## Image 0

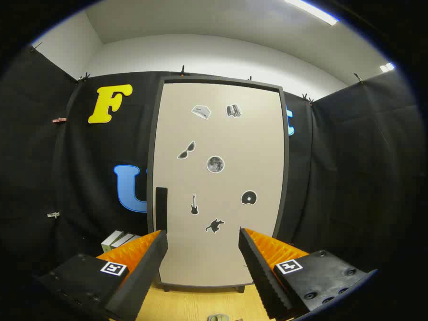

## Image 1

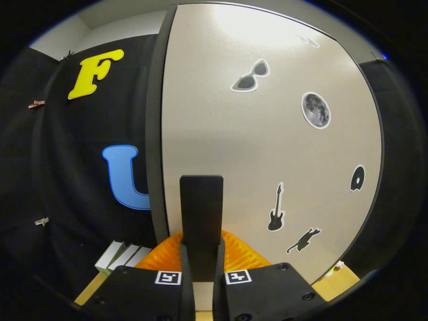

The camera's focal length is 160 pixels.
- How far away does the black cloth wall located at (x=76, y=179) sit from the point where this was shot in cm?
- It's roughly 50.9 cm from the lens.
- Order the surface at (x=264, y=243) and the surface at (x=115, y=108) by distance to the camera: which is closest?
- That's the surface at (x=264, y=243).
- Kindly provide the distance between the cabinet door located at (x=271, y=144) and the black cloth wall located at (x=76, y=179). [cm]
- That's roughly 79.0 cm.
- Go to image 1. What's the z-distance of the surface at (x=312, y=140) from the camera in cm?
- I'd say 15.4 cm.
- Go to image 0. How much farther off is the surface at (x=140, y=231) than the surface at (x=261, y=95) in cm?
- The gap is 36.1 cm.
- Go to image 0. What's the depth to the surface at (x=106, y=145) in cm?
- 78.4 cm.
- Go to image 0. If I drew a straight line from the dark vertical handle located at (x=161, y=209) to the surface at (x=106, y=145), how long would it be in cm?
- Roughly 70.2 cm in a straight line.
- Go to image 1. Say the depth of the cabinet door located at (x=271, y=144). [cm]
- The camera is 15.0 cm from the cabinet door located at (x=271, y=144).
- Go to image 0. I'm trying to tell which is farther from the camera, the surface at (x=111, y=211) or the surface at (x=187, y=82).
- The surface at (x=111, y=211) sits farther back.
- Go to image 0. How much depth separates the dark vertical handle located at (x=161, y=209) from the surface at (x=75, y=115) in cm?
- By about 32.7 cm.
